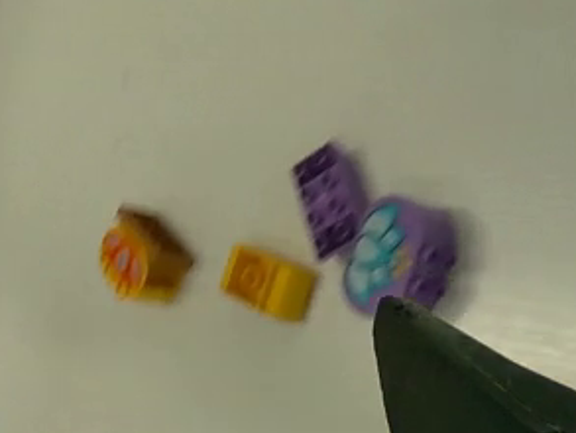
Find the distance between the spot at [221, 290] and the camera. Report lengths in cm. Roughly is fine. Answer in JSON. Answer: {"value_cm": 48}
which is nearer, the spot at [28, 121] or the spot at [333, 254]
Answer in JSON. Answer: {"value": "spot at [333, 254]"}
Would you say the spot at [95, 241] sits under 30 cm away from the camera? Answer in JSON. Answer: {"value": false}
How far is the spot at [372, 142] from me, looking through this camera? Report lengths in cm. Roughly is fine. Answer in JSON. Answer: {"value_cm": 45}
How far is the spot at [40, 8] from me, looking through this camera? Report lengths in cm. Roughly is fine. Answer in JSON. Answer: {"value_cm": 76}
Camera distance of the spot at [274, 158]? Report lengths in cm. Roughly is fine. Answer in JSON. Answer: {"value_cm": 50}
how far the spot at [95, 241] from the spot at [274, 158]
Report lengths in cm. Roughly is fine. Answer in JSON. Answer: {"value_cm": 20}
